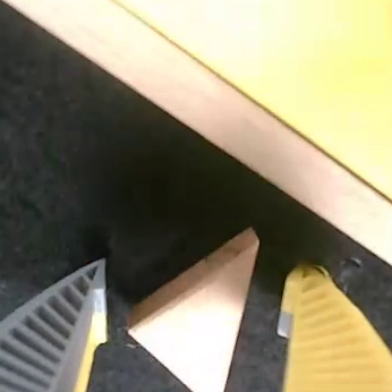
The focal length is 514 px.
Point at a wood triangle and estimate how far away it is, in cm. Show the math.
Pixel: (196, 322)
Opposite edges: (145, 299), (240, 322)
Size in the image = sqrt((240 - 145)**2 + (322 - 299)**2) = 98 px
Real size ~ 2.3 cm
Distance = focal length * real size / size in the image = 514 * 2.3 / 98 = 12.1 cm
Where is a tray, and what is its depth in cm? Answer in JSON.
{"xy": [242, 119], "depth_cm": 9.4}
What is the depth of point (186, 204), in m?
0.109
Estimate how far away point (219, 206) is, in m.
0.110
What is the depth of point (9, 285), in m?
0.115
